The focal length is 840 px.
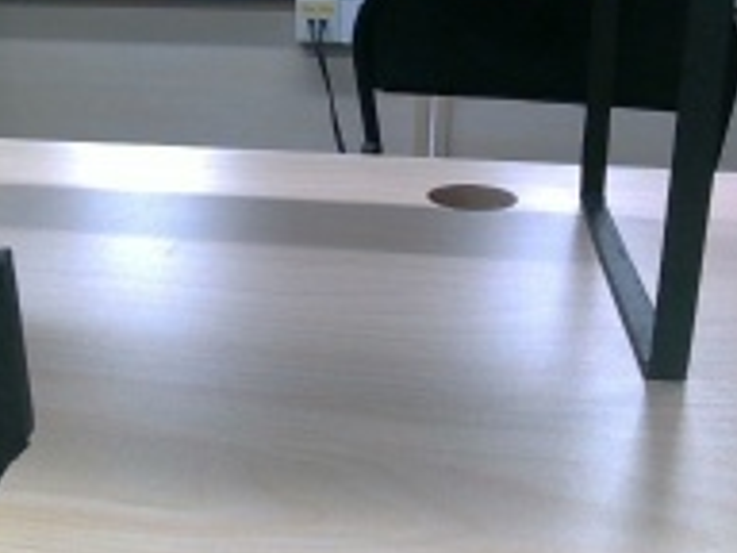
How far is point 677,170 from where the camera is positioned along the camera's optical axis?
0.196 metres

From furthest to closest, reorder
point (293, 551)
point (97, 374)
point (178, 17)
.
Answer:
1. point (178, 17)
2. point (97, 374)
3. point (293, 551)

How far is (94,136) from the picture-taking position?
1.617 metres

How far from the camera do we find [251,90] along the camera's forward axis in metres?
1.563

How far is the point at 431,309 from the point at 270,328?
0.053 metres

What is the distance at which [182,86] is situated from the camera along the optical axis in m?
1.572

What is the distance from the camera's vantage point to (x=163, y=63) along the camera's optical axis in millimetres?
1559

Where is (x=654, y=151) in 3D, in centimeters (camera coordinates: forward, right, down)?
(144.8, 49.4, -21.7)

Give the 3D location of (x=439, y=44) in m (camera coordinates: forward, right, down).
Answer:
(0.901, 0.077, -0.254)

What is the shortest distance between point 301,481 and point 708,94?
12.5 cm

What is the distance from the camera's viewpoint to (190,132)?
160.2 centimetres

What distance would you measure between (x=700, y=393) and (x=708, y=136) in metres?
0.071

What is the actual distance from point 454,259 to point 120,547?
0.186m

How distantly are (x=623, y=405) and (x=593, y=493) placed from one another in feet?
0.135

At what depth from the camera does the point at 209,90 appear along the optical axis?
61.80 inches

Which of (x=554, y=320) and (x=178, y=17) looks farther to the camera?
(x=178, y=17)

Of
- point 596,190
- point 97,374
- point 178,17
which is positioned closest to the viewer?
point 97,374

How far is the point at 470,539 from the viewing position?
16.7 centimetres

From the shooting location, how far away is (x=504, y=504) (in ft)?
0.581

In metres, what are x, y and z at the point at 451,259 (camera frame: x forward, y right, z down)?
(0.320, 0.031, -0.007)

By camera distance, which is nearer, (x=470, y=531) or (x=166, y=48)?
(x=470, y=531)

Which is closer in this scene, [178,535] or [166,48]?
[178,535]
